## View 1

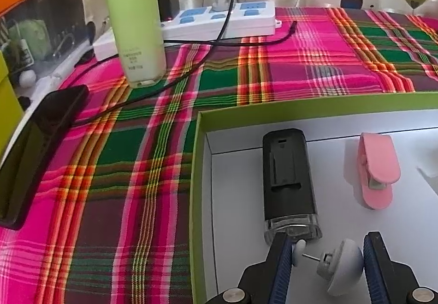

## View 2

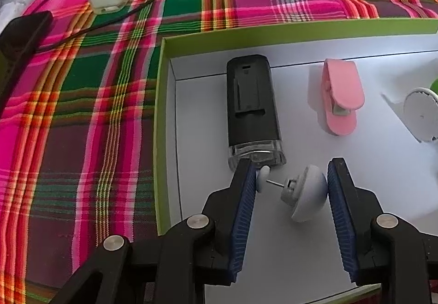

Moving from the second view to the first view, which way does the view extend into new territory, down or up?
up
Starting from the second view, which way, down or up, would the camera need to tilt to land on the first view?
up
